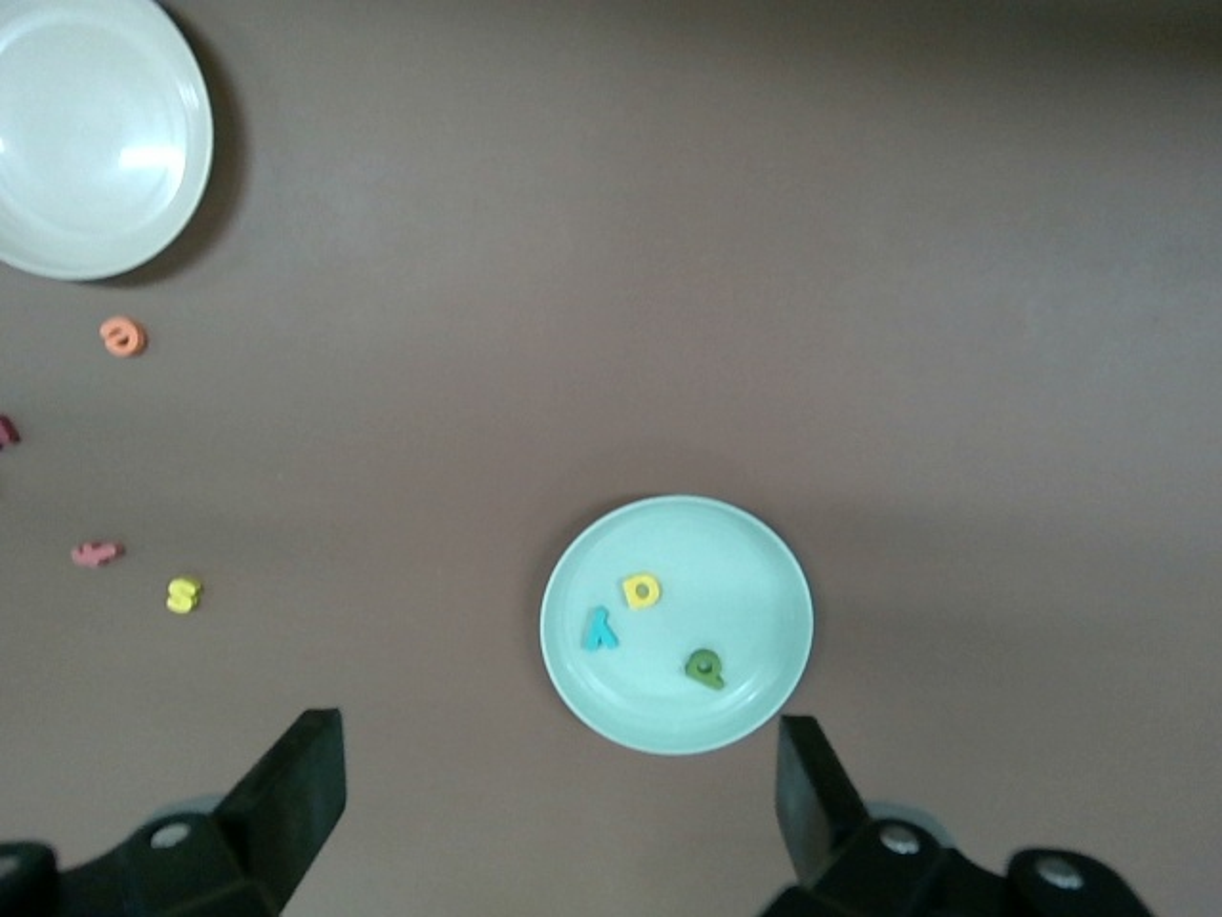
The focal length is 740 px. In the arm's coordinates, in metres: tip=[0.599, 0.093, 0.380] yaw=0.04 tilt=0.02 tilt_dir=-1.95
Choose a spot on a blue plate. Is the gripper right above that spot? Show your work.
Blue plate: at (684, 673)
Going straight down, the gripper lands at: (601, 471)
Gap right in the picture ≈ 0.062 m
Gap up in the picture ≈ -0.158 m
Picture right, in the arm's axes = (cos(yaw), sin(yaw)) = (cos(0.04), sin(0.04)) = (0.999, 0.040)
Picture up, in the arm's axes = (-sin(yaw), cos(yaw)) = (-0.040, 0.999)
Move = gap right · picture right + gap up · picture up = 0.062 · (0.999, 0.040) + (-0.158) · (-0.040, 0.999) = (0.068, -0.155) m
New position = tip + move = (0.599, 0.093) + (0.068, -0.155) = (0.667, -0.062) m
Length of the move = √(0.068² + (-0.155)²) = 0.169 m
Lined up (within 0.02 m)? 0.169 ≥ 0.02, so no
